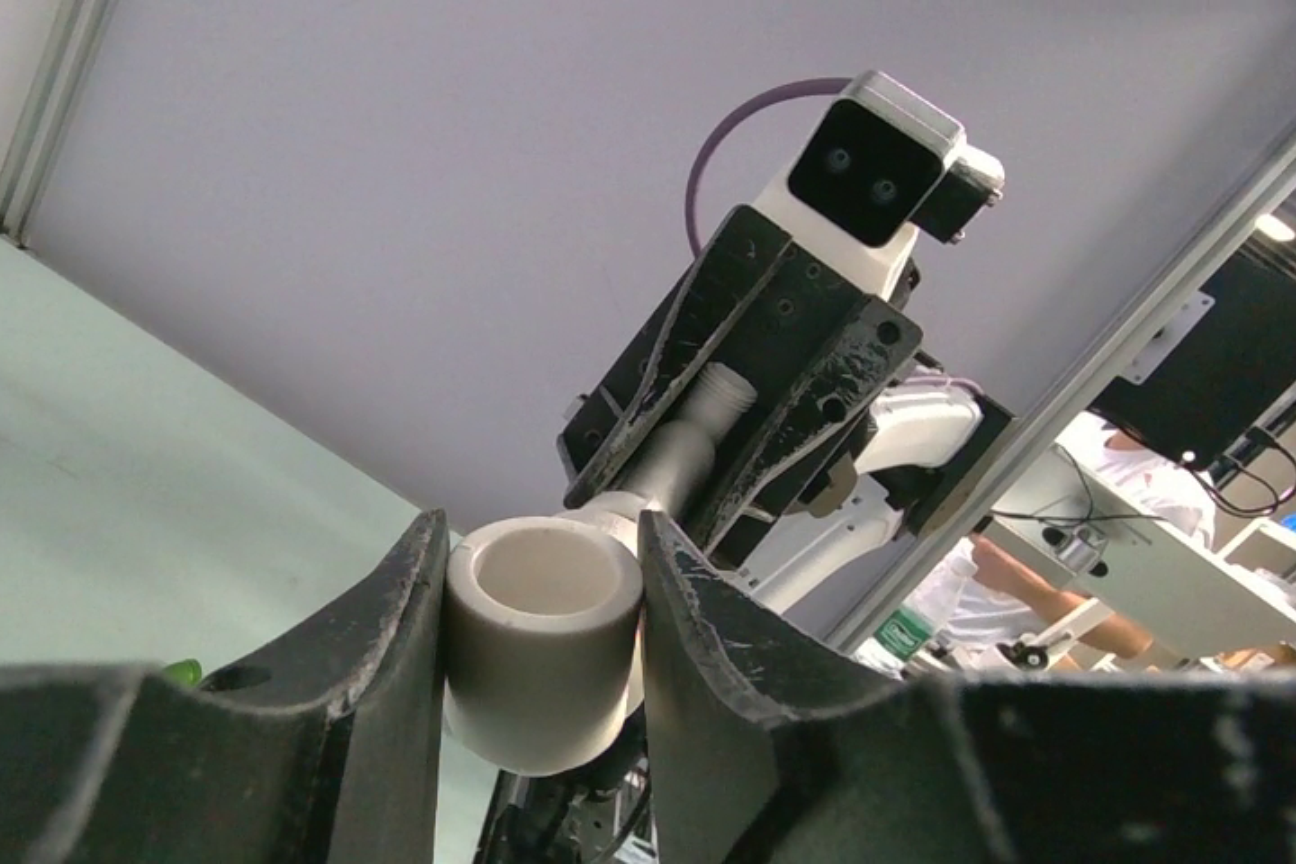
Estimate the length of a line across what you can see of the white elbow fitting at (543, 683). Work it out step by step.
Real span ~ 4.3 cm
Opposite edges: (543, 517), (543, 774)
Span in pixels = 774 - 517 = 257 px
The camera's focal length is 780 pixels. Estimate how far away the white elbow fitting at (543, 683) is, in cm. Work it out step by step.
Depth = focal length * real span / span in pixels = 780 * 4.3 / 257 = 13.1 cm
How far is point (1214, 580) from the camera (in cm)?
90.0
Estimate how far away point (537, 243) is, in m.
0.801
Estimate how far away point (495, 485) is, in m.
0.882
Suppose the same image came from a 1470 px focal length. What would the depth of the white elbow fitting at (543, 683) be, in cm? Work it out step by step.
Depth = focal length * real span / span in pixels = 1470 * 4.3 / 257 = 24.6 cm
